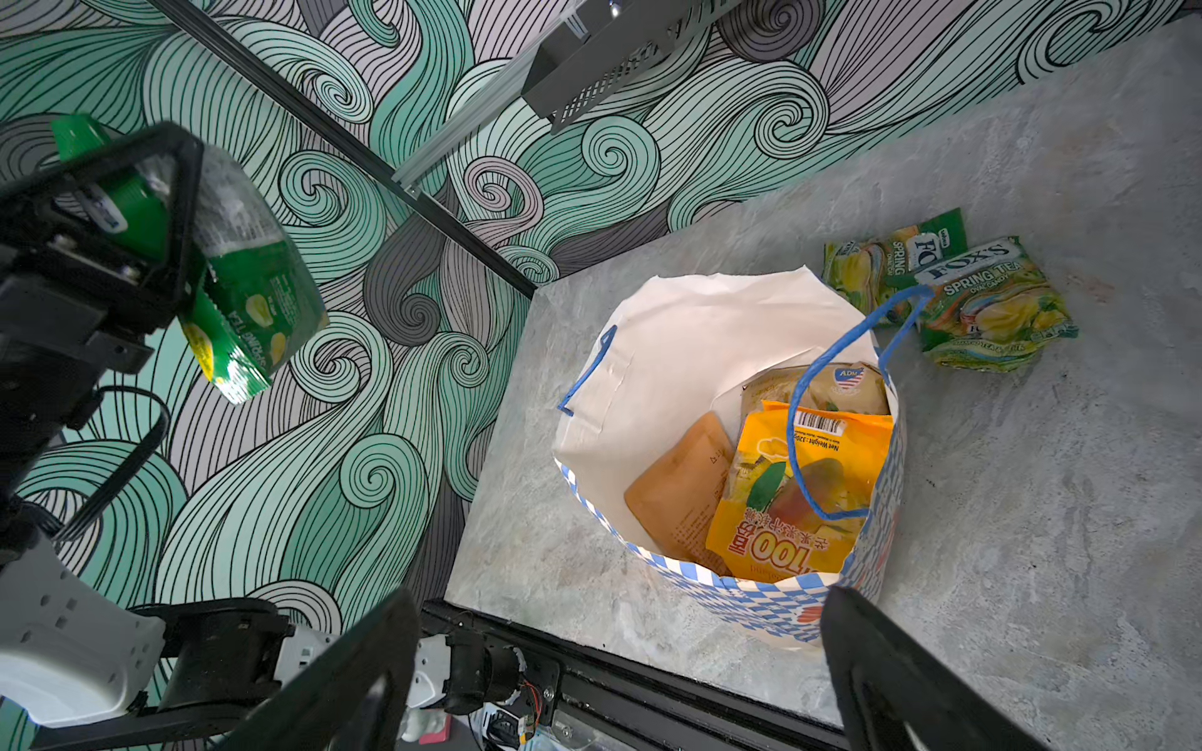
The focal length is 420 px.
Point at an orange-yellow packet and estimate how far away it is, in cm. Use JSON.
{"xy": [770, 536], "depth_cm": 37.1}
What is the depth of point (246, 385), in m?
0.235
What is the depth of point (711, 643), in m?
0.499
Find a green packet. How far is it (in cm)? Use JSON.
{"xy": [995, 314], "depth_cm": 42.9}
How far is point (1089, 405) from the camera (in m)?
0.388
